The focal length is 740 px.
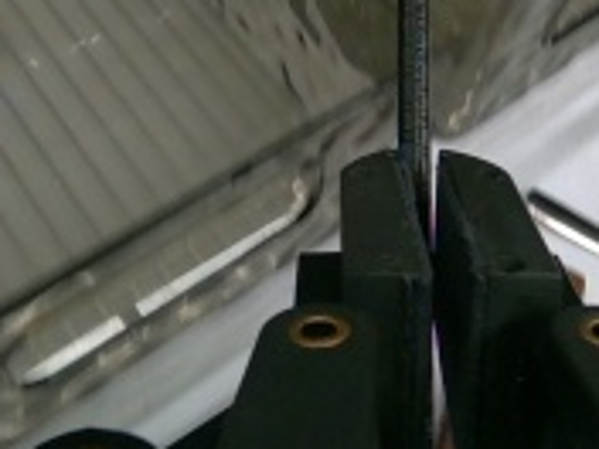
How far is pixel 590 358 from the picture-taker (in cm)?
6.7

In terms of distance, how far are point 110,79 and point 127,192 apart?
44mm

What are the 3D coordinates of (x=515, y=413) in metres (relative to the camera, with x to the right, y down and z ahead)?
(0.023, 0.020, 0.079)

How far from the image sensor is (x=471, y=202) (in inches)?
3.47

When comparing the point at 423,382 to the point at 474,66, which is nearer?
the point at 423,382

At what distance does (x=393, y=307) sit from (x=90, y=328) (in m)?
0.11

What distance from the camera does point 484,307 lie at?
0.08 meters

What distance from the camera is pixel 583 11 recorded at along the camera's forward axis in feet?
0.81

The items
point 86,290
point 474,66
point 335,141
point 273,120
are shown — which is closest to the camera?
point 86,290

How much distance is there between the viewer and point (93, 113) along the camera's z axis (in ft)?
0.82

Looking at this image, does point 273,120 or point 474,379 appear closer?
point 474,379

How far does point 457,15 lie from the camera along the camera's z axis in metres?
0.21

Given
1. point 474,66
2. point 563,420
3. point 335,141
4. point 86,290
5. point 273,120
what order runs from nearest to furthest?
1. point 563,420
2. point 86,290
3. point 335,141
4. point 474,66
5. point 273,120

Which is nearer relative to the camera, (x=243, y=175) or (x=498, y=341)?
(x=498, y=341)

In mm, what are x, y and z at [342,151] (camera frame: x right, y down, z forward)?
(11, -18, 184)

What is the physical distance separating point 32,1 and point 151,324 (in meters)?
0.14

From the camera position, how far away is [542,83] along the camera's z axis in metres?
0.27

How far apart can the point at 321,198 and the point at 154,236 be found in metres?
0.06

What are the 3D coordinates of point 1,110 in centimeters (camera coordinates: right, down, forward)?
(-9.7, -3.8, 24.6)

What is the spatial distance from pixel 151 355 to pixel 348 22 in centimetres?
10.9

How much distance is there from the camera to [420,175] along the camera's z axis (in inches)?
4.03

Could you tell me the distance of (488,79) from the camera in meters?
0.23

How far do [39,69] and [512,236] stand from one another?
21.3 centimetres
